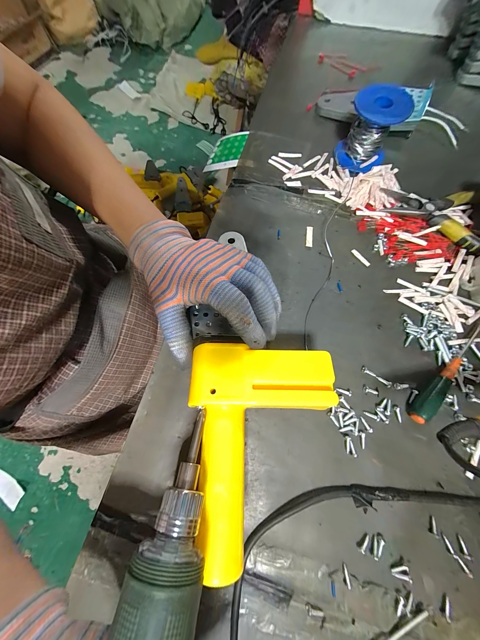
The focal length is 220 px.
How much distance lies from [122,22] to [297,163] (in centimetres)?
245.8

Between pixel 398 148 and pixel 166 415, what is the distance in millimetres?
457

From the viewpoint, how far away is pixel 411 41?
40.8cm

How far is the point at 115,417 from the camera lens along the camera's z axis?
0.332 meters

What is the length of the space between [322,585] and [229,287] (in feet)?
0.805

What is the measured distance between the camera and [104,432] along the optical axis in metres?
0.335

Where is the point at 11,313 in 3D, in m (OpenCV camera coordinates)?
(-0.173, -0.005, 0.167)

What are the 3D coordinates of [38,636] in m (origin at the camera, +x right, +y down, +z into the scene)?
(-0.098, 0.155, 0.108)

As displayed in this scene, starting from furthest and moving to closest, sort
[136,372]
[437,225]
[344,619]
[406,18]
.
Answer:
[406,18]
[136,372]
[437,225]
[344,619]

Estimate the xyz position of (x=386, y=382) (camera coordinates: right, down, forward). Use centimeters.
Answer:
(14.3, 6.1, 21.5)

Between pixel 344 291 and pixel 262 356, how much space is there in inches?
5.28

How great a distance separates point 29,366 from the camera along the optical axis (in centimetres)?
17.9

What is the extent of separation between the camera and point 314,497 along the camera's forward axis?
18.7 centimetres

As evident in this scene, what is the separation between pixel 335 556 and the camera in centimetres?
17.9

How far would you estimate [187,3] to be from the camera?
1561mm

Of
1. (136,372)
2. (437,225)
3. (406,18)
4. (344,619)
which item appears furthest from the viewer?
(406,18)

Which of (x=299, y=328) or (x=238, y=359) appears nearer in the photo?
(x=238, y=359)

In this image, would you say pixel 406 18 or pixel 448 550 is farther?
pixel 406 18

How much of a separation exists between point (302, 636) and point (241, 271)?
0.284 meters

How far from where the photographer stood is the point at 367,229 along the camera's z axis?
0.267 meters

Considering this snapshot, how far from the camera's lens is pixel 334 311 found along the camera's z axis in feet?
0.788

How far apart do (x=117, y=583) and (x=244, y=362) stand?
202mm
